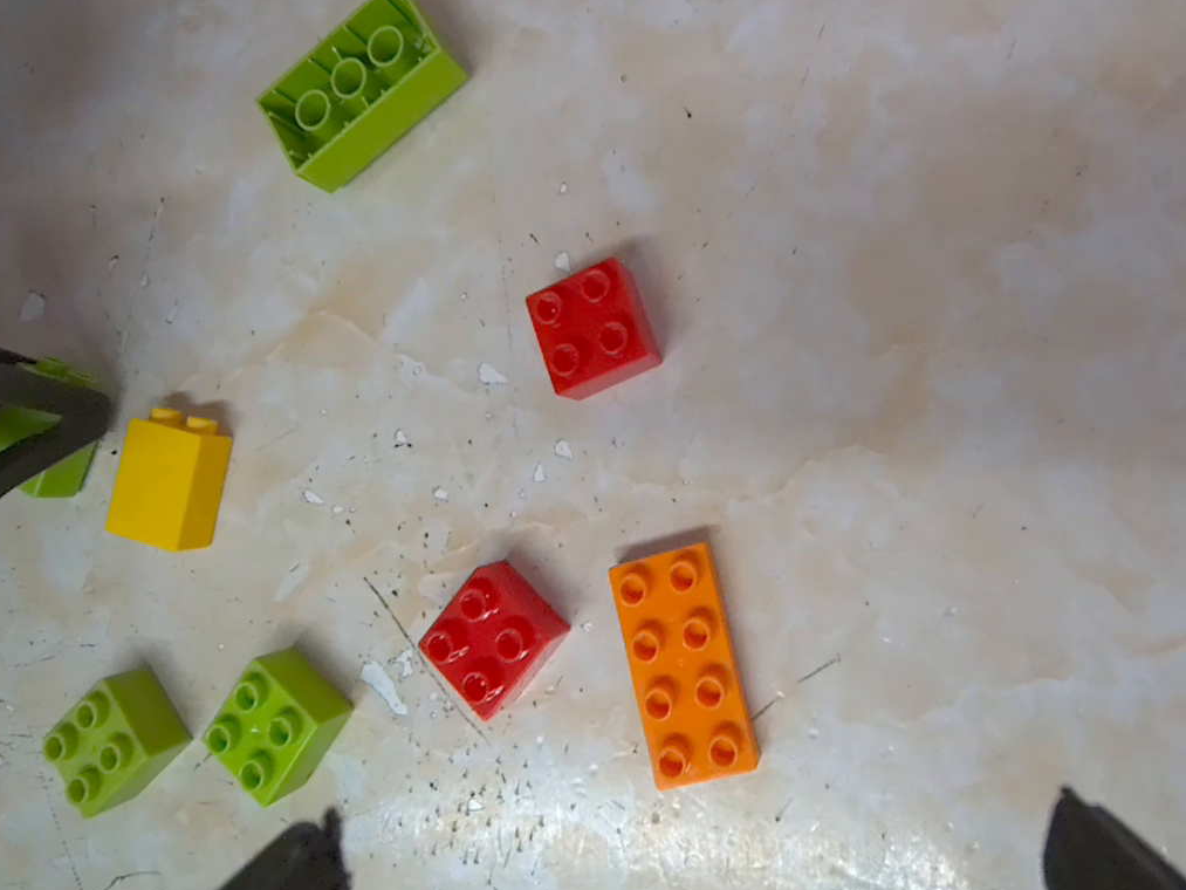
[request] Can you tell whether the yellow brick at x=177, y=449 is broader than 0.93 inches?
[reply] Yes
